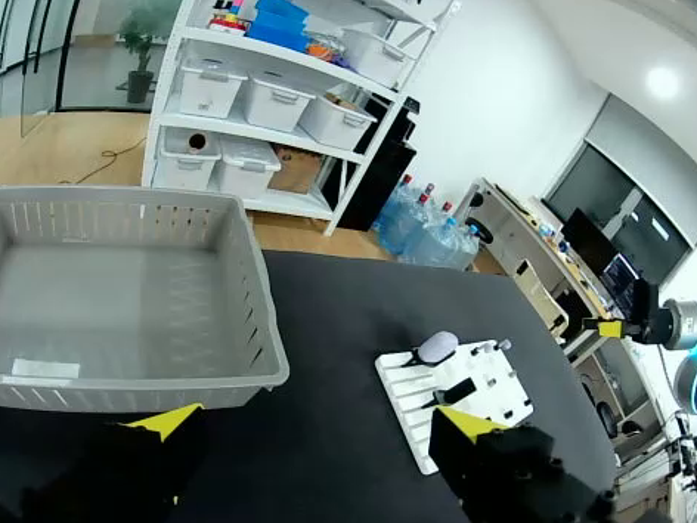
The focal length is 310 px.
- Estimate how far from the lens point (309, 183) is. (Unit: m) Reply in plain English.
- Along the camera's viewing axis, point (309, 183) is 1.90 m out.
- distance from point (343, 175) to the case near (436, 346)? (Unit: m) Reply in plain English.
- The vector from point (343, 175) to the case near (436, 346) has a length of 1.67 m.
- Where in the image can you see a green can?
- There isn't a green can in this view.
